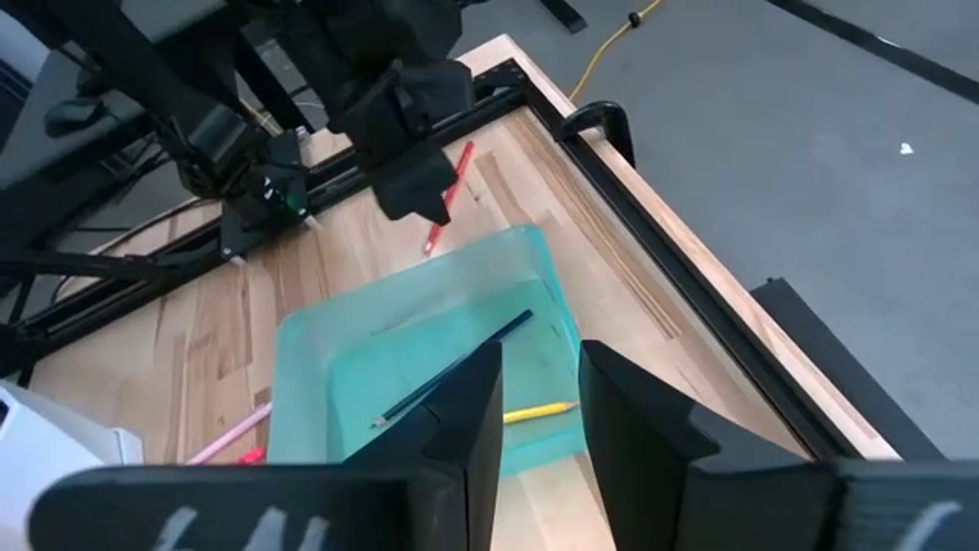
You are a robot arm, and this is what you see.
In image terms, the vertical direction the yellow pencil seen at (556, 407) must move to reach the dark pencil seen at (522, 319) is up.
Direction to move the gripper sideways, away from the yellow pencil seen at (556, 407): left.
